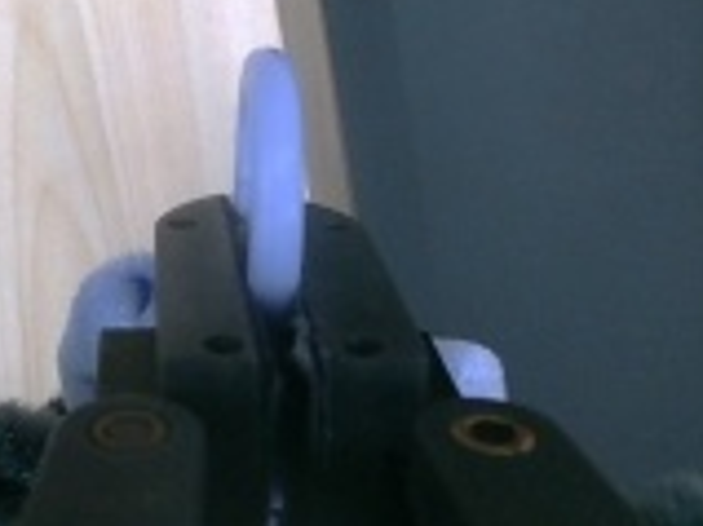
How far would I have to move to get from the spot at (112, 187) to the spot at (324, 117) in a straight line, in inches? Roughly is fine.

2

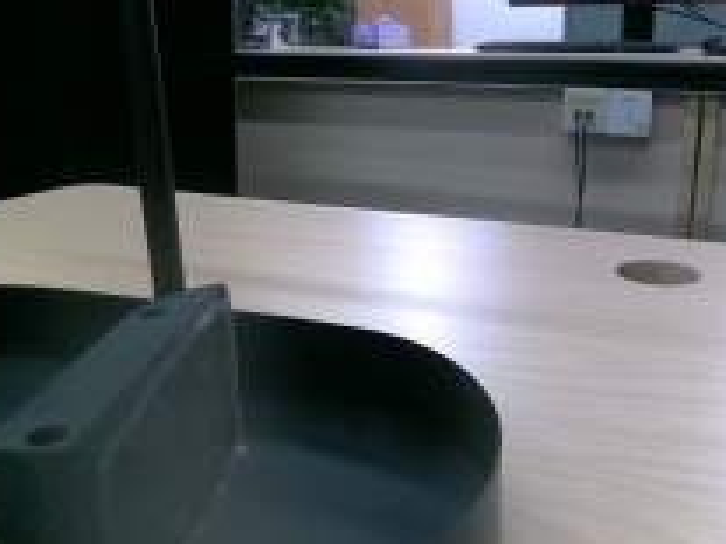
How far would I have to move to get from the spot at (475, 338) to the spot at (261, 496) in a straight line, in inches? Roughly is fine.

6

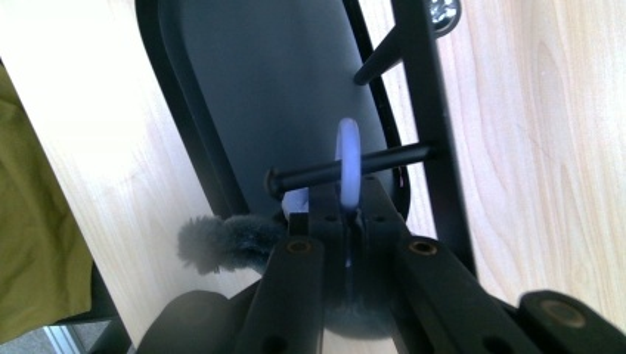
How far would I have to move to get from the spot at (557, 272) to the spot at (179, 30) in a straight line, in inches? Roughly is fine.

15

